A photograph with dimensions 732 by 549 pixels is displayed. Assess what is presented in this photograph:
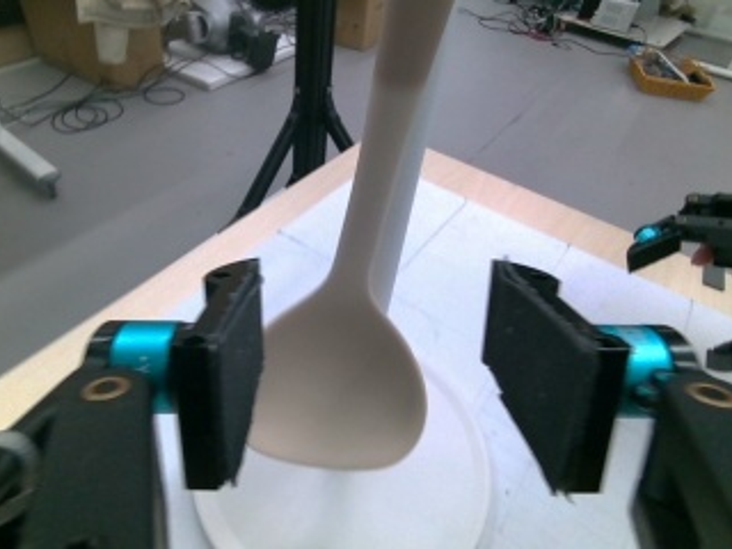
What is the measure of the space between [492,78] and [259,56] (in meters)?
1.175

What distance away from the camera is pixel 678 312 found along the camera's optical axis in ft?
1.684

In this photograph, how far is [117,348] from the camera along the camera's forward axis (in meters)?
0.075

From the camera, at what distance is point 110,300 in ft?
3.912

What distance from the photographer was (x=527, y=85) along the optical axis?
8.331ft

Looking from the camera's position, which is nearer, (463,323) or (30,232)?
(463,323)

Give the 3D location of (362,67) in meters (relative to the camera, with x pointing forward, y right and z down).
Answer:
(2.510, -0.022, -1.051)

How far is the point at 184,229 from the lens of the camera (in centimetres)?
142.1

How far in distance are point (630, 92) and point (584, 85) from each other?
0.231 m

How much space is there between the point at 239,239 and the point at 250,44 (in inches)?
76.64

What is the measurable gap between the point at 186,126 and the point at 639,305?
68.28 inches

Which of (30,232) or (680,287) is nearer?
(680,287)

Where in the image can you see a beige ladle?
(346, 380)

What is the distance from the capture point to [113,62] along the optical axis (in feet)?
6.013

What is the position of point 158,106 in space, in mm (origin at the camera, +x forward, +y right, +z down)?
(1917, -832, -676)

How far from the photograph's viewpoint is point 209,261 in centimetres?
48.0

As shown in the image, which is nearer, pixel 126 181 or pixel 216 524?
pixel 216 524

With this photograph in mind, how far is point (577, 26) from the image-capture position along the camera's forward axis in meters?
3.245
